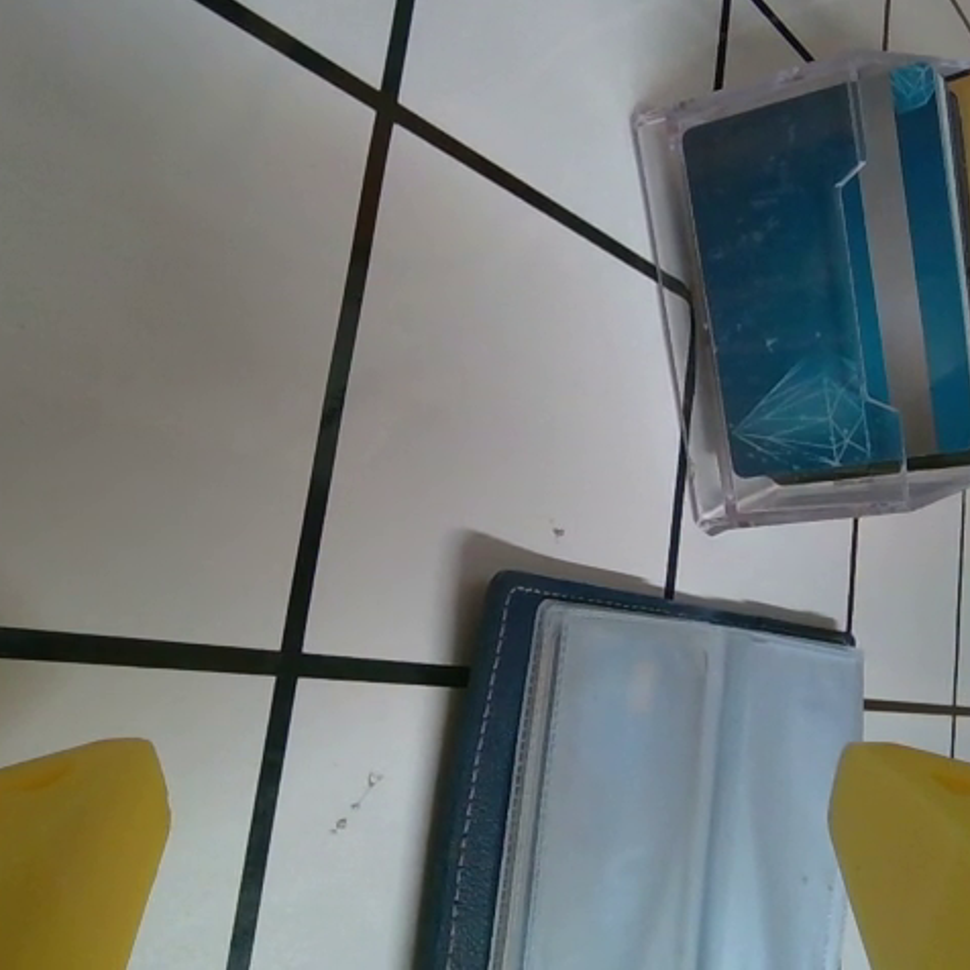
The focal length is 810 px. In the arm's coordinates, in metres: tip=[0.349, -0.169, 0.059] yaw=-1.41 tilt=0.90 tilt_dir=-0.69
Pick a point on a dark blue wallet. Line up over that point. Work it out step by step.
Dark blue wallet: at (492, 785)
Where the gripper would land: (287, 715)
Gap right in the picture ≈ 0.038 m
Gap up in the picture ≈ -0.017 m
Picture right, in the arm's axes = (cos(yaw), sin(yaw)) = (cos(-1.41), sin(-1.41)) = (0.160, -0.987)
Picture up, in the arm's axes = (-sin(yaw), cos(yaw)) = (0.987, 0.160)
Move = gap right * picture right + gap up * picture up = 0.038 * (0.160, -0.987) + (-0.017) * (0.987, 0.160) = (-0.011, -0.040) m
Goal = tip + move = (0.349, -0.169) + (-0.011, -0.040) = (0.338, -0.209) m
Length of the move = sqrt((-0.011)^2 + (-0.040)^2) = 0.041 m
Lined up before moving (within 0.02 m)? 0.041 >= 0.02, so no
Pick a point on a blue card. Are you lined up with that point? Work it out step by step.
Blue card: at (789, 278)
Where the gripper would land: (287, 715)
Gap right in the picture ≈ 0.112 m
Gap up in the picture ≈ 0.090 m
Picture right, in the arm's axes = (cos(yaw), sin(yaw)) = (cos(-1.41), sin(-1.41)) = (0.160, -0.987)
Picture up, in the arm's axes = (-sin(yaw), cos(yaw)) = (0.987, 0.160)
Move = gap right * picture right + gap up * picture up = 0.112 * (0.160, -0.987) + 0.090 * (0.987, 0.160) = (0.107, -0.096) m
Goal = tip + move = (0.349, -0.169) + (0.107, -0.096) = (0.456, -0.265) m
Length of the move = sqrt(0.107^2 + (-0.096)^2) = 0.144 m
Lined up (within 0.02 m)? 0.144 >= 0.02, so no
